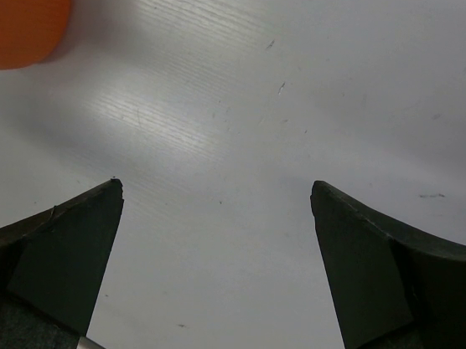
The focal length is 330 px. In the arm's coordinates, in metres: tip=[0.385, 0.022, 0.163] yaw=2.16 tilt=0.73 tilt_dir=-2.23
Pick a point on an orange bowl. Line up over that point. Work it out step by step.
Orange bowl: at (23, 30)
Going straight down, the gripper lands at: (269, 136)
Error right in the image ≈ -0.191 m
Error up in the image ≈ 0.088 m
Image right, in the arm's axes = (cos(yaw), sin(yaw)) = (cos(2.16), sin(2.16)) = (-0.556, 0.831)
Image up, in the arm's axes = (-sin(yaw), cos(yaw)) = (-0.831, -0.556)
Move = error right × image right + error up × image up = -0.191 × (-0.556, 0.831) + 0.088 × (-0.831, -0.556) = (0.033, -0.208) m
Target = tip + move = (0.385, 0.022) + (0.033, -0.208) = (0.418, -0.186) m
Length of the move = √(0.033² + (-0.208)²) = 0.211 m
Lined up before moving (within 0.02 m)? 0.211 ≥ 0.02, so no
